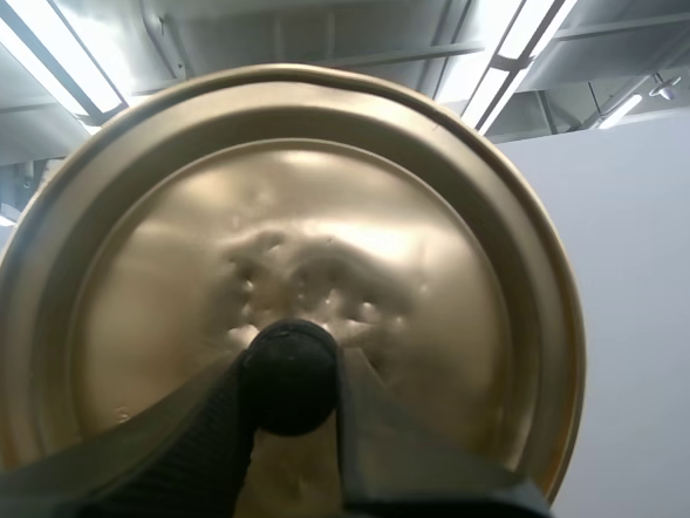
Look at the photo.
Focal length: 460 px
[INFO] the point at (147, 83) distance to camera: 2.10 m
[INFO] distance from camera to the point at (490, 35): 2.19 m
[INFO] lens-to-point at (200, 69) distance: 2.10 m
